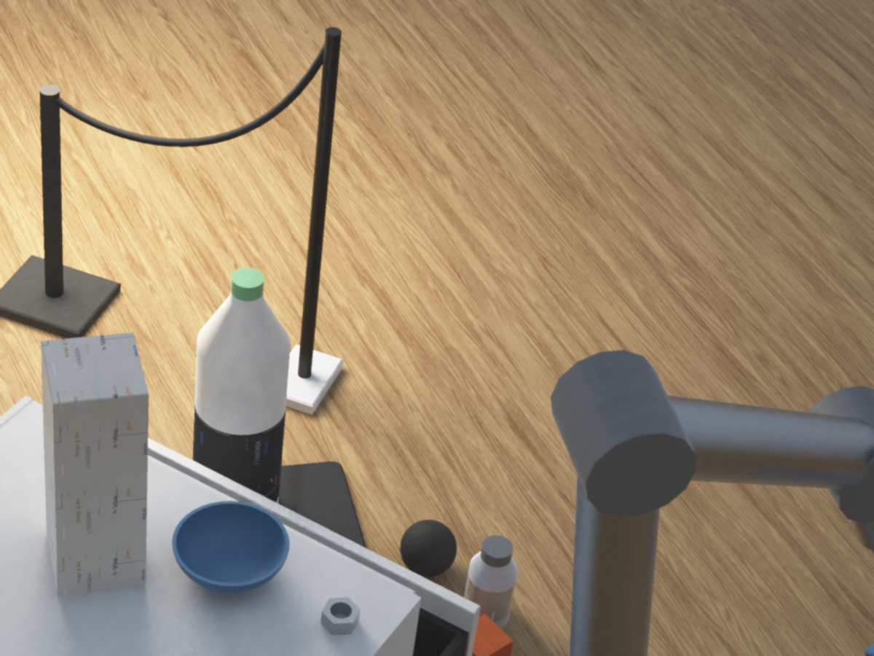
Measured from the camera, the closer of the bowl located at [230, 546] and the surface at [824, 533] is the bowl located at [230, 546].
The nut located at [340, 608] appears at a camera distance of 1.47 m.
Of the bottle located at [493, 579] and the box located at [95, 462], the camera is closer to the box.
Comparing how far the surface at [344, 379] and the surface at [604, 199] are from the camera, the nearer is the surface at [344, 379].
